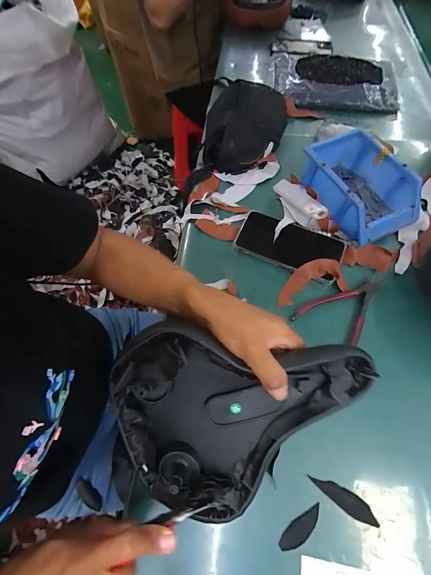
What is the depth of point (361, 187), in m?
0.368
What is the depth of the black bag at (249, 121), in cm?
50.9
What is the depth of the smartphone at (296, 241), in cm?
39.2
